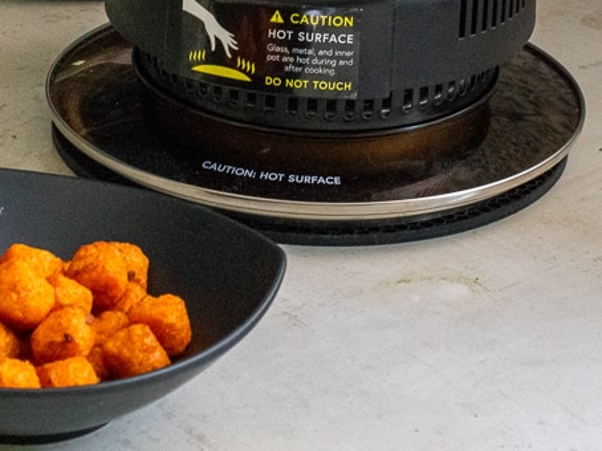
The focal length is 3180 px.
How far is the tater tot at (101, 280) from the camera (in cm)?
130.5
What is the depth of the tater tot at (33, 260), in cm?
129.4
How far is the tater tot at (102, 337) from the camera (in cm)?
128.1
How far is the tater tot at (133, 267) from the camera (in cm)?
132.2
